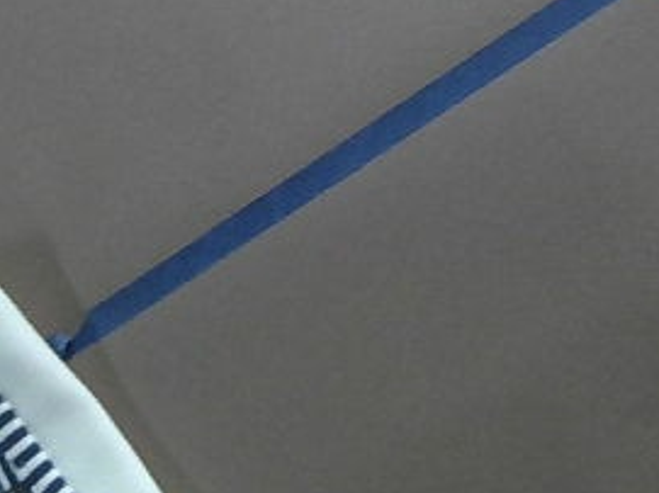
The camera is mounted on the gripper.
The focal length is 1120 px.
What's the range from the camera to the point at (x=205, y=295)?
Estimated at 13.7 in.
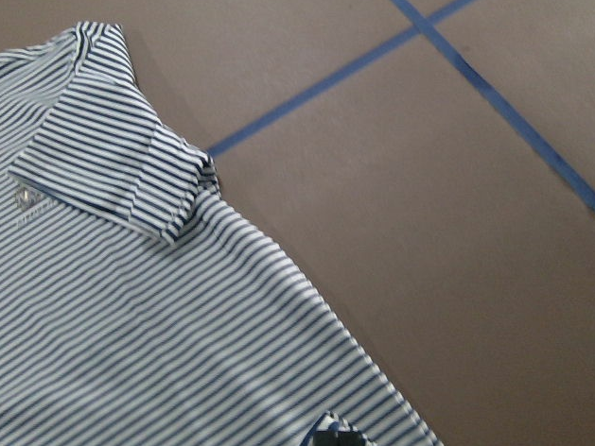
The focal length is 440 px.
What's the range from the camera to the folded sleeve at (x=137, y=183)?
Estimated at 12.2 in.
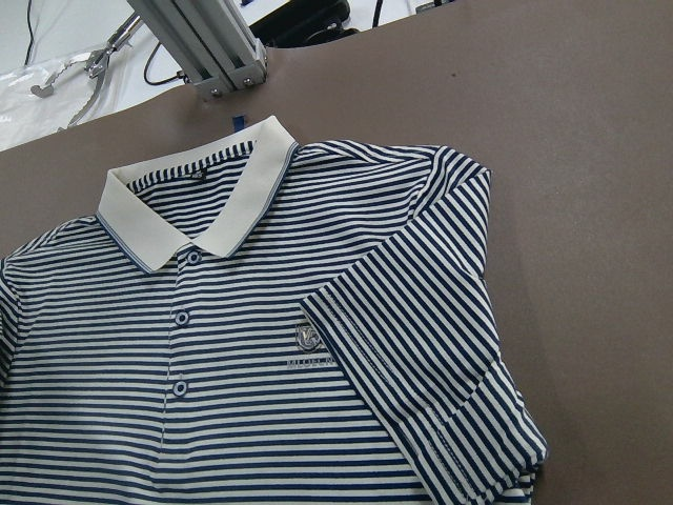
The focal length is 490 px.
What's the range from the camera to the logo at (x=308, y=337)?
Estimated at 12.9 in.
